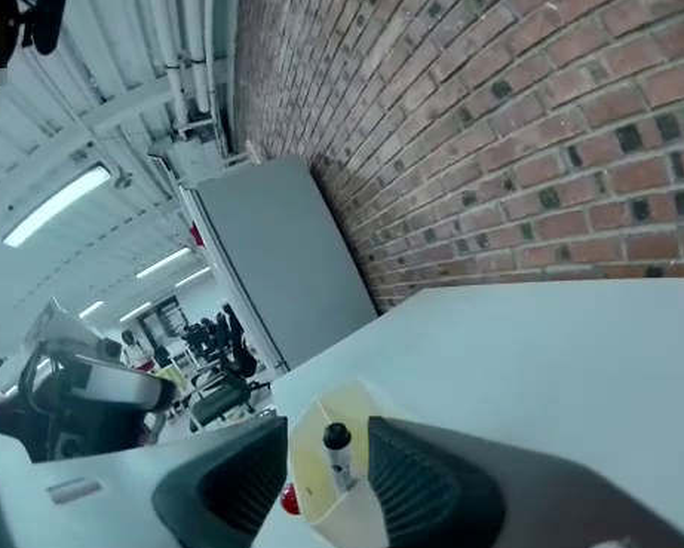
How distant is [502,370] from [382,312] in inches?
33.87

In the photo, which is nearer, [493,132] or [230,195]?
[493,132]

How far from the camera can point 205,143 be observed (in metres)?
1.863

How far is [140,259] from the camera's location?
9.388 ft

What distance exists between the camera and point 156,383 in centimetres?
10.3

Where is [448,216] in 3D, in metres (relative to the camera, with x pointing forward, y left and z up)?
(0.597, -0.295, 0.164)

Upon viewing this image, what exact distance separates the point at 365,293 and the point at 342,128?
686mm

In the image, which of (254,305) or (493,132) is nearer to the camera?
(493,132)

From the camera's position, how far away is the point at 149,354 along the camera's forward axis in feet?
7.809

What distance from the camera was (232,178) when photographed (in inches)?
33.44

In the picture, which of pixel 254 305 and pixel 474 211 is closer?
pixel 474 211

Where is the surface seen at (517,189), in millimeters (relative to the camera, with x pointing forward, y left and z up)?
(414, -372, 189)

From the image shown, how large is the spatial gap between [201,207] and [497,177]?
96.9cm

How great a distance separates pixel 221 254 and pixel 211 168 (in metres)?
2.172

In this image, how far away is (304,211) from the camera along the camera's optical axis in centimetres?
96.3

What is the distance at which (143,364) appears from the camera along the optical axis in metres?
2.236

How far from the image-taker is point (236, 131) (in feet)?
6.130
